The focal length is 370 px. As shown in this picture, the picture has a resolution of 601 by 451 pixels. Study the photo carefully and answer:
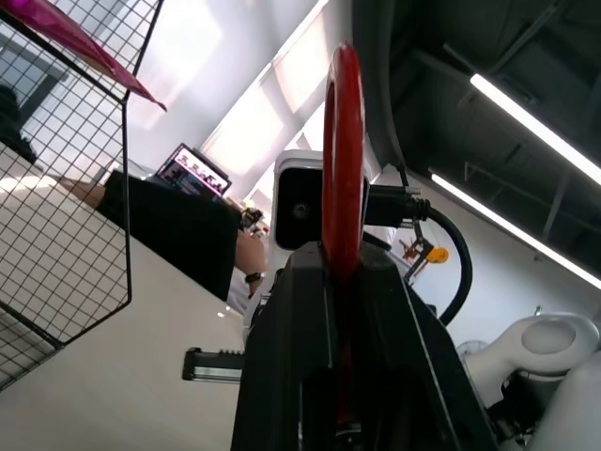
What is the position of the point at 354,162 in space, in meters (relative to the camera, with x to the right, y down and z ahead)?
(0.010, -0.012, 0.068)

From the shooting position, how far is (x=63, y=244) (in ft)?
1.610

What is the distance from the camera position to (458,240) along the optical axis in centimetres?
23.3

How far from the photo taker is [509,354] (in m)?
0.316

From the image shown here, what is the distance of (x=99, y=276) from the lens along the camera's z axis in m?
0.479

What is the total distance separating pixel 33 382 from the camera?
0.274 meters

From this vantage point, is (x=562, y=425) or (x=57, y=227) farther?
(x=57, y=227)

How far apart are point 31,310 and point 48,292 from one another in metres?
0.044

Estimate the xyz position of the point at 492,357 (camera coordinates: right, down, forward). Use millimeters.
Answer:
(169, 116, 326)

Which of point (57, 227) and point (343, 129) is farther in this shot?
point (57, 227)

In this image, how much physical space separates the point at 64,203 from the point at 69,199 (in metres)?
0.035

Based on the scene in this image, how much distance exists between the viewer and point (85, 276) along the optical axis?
457 millimetres

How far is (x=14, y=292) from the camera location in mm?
343

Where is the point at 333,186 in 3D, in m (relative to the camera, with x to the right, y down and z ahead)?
(0.006, -0.008, 0.070)

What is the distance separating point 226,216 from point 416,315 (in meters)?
0.861

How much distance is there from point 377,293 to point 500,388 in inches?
12.45

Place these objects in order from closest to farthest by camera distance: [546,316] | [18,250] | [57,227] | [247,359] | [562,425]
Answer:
[247,359] < [562,425] < [546,316] < [18,250] < [57,227]

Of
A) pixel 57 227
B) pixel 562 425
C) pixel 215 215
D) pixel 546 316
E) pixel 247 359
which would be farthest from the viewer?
pixel 215 215

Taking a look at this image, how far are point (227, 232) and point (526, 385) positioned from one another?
704 mm

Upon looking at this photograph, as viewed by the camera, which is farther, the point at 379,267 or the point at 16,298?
the point at 16,298

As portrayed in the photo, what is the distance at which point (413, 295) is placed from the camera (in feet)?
0.229

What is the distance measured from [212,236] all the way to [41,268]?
486mm

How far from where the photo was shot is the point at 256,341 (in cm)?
6.7
